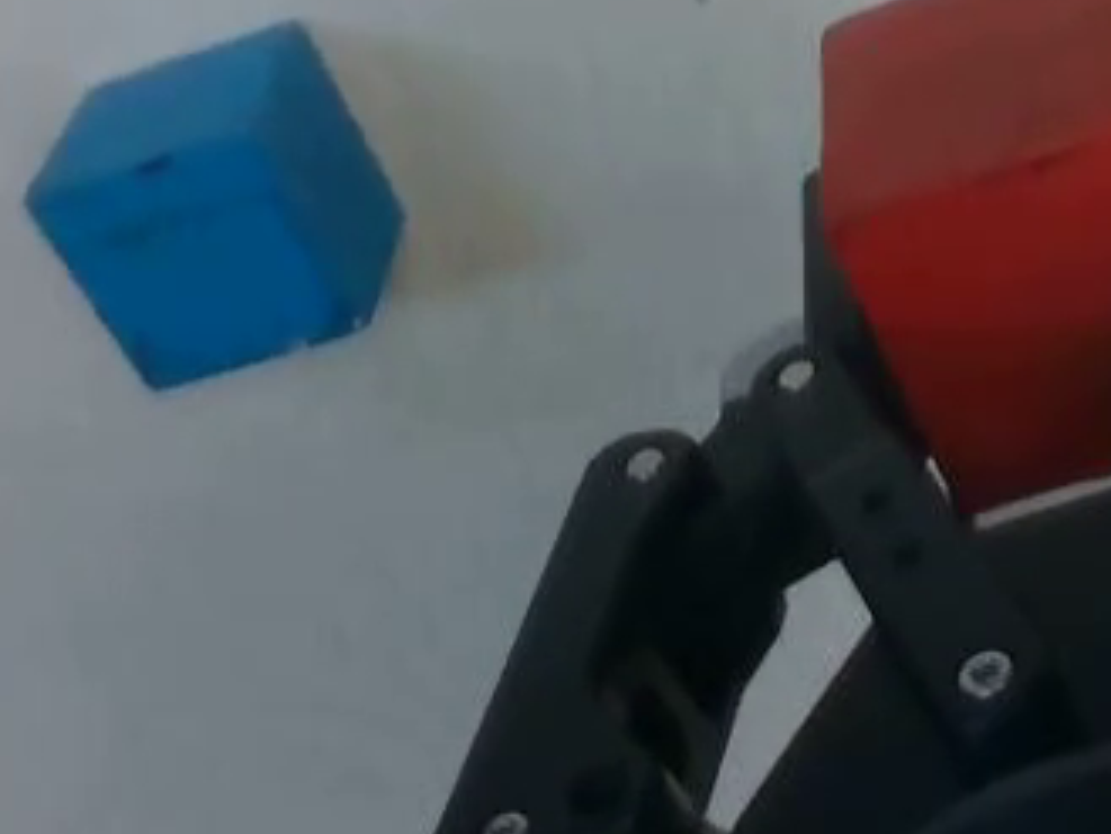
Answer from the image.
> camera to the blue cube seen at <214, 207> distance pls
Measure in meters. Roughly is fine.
About 0.40 meters
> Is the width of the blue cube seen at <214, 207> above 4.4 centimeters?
Yes
